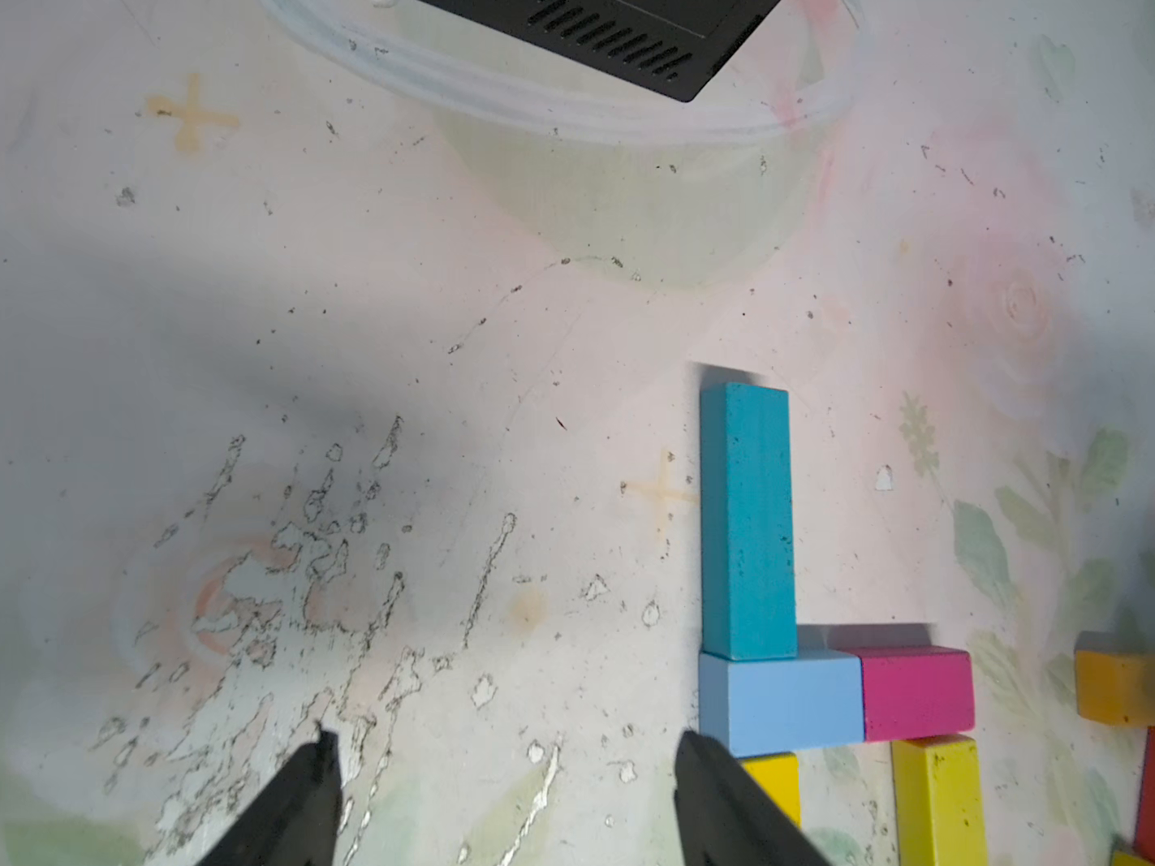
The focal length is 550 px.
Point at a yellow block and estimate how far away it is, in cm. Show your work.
Position in the image: (943, 852)
Edge pixels: (897, 818), (982, 812)
Span in pixels = √((982 - 897)² + (818 - 812)²) = 85 px
True span ≈ 3.2 cm
Depth = focal length · true span / span in pixels = 550 · 3.2 / 85 = 20.7 cm
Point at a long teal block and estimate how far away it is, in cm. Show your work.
Position in the image: (743, 415)
Edge pixels: (701, 522), (791, 521)
Span in pixels = √((791 - 701)² + (522 - 521)²) = 90 px
True span ≈ 3.1 cm
Depth = focal length · true span / span in pixels = 550 · 3.1 / 90 = 18.9 cm
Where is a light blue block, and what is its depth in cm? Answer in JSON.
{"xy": [770, 706], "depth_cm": 18.0}
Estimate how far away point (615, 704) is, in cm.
18.0
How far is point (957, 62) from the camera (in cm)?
27.8
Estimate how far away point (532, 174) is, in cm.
19.2
